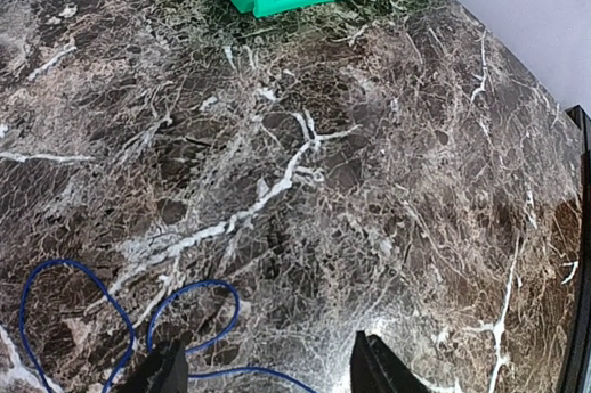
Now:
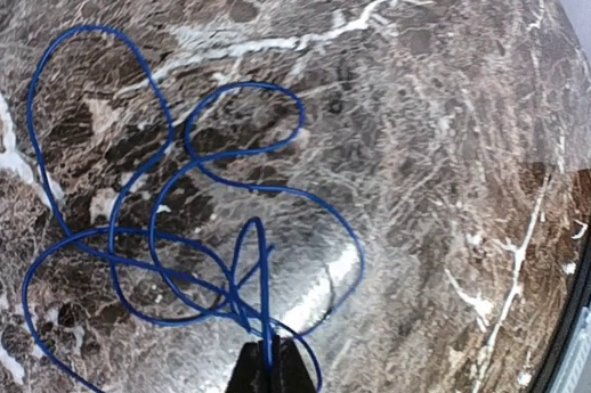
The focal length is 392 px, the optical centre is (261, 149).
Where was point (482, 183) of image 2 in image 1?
[439, 283]
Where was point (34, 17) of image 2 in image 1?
[8, 258]
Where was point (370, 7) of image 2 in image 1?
[292, 162]
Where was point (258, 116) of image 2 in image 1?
[203, 302]
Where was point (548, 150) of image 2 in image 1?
[514, 214]
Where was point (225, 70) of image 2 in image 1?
[167, 271]
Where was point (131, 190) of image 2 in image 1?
[114, 382]
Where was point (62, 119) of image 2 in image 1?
[49, 337]
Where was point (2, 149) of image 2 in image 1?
[11, 365]
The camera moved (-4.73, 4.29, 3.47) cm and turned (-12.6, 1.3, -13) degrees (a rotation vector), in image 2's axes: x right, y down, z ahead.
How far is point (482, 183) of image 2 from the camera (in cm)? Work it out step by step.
In image 1: (439, 283)
Lens distortion: too large to triangulate
Estimated depth ≈ 24.1 cm
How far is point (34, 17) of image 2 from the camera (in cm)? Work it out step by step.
In image 1: (8, 258)
Lens distortion: too large to triangulate
Estimated depth ≈ 13.9 cm
